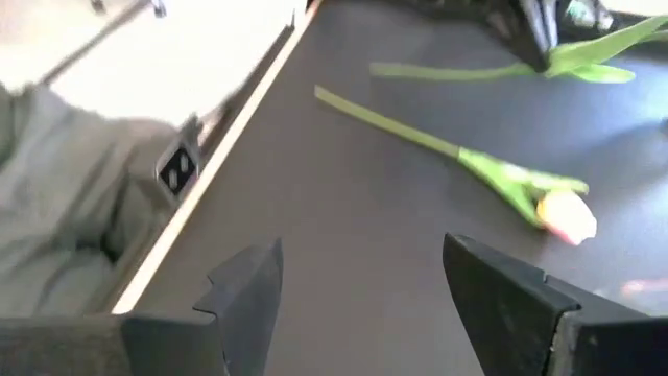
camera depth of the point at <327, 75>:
42.6 centimetres
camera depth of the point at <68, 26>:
189.0 centimetres
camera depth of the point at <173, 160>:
28.3 centimetres
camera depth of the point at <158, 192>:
27.6 centimetres
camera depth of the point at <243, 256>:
8.7 centimetres
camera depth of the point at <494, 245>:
29.6 centimetres
